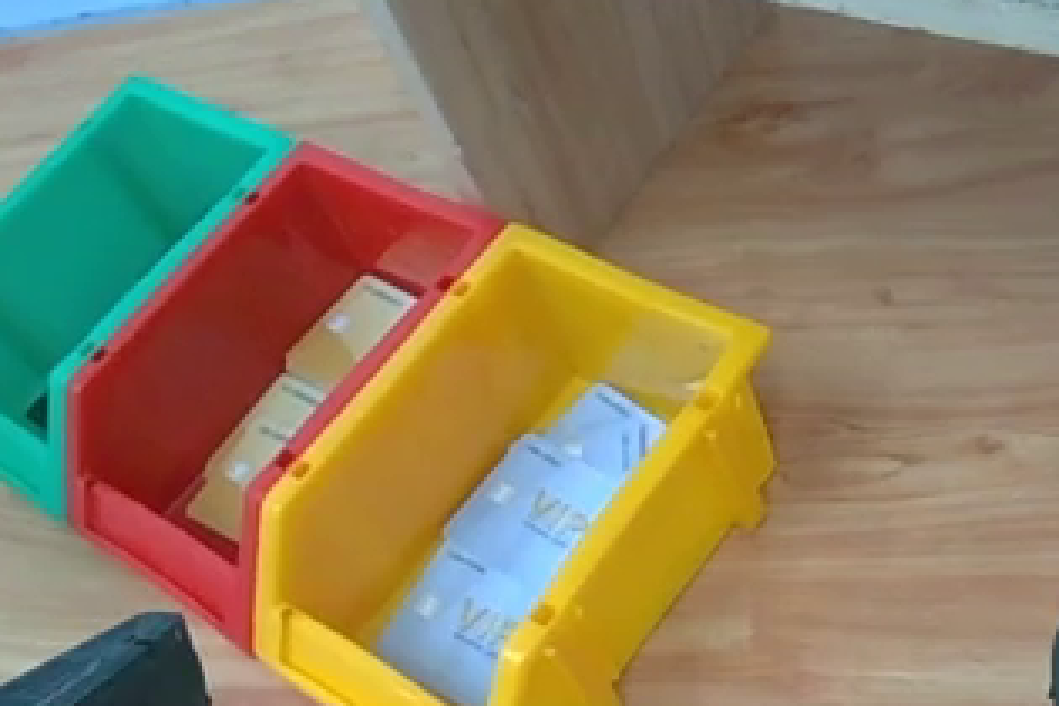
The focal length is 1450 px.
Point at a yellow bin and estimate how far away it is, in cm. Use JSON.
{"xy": [553, 321], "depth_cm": 54.8}
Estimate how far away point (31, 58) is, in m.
0.85
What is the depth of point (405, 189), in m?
0.56
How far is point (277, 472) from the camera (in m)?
0.50
